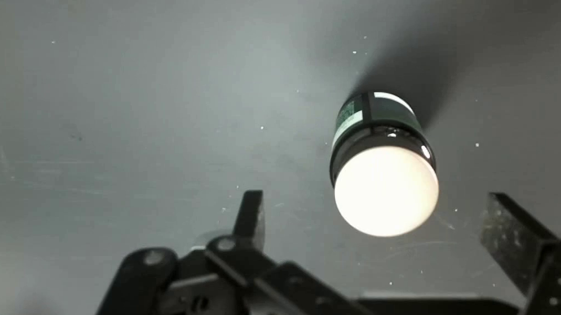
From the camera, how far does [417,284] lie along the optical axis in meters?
0.369

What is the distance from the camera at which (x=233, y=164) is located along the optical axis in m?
0.355

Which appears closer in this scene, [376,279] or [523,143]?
[523,143]

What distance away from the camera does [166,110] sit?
0.347 m

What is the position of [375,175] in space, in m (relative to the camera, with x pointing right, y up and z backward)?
(0.049, -0.009, -0.207)

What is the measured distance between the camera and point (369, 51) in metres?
0.300

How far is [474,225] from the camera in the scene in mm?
338

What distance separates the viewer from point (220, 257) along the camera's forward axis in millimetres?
109

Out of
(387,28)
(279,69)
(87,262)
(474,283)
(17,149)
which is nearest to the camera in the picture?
(387,28)

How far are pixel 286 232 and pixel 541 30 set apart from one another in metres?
0.256

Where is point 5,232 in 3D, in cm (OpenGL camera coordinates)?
(-28.3, -7.8, -43.2)

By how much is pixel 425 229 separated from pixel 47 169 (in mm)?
352

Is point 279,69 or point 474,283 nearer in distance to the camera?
point 279,69

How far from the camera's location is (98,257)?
1.390 ft

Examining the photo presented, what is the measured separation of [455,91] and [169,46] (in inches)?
8.79

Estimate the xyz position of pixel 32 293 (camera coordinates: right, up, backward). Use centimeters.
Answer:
(-27.3, -15.0, -46.1)

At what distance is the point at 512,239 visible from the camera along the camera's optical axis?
13.4 cm

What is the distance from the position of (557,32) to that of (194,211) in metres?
0.323

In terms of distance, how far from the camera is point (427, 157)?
0.207 metres

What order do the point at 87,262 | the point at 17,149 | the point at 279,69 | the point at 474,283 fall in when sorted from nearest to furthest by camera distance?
the point at 279,69
the point at 474,283
the point at 17,149
the point at 87,262

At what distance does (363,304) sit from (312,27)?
24.5cm

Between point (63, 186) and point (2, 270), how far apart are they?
14.7cm

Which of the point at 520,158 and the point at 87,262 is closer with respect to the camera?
the point at 520,158
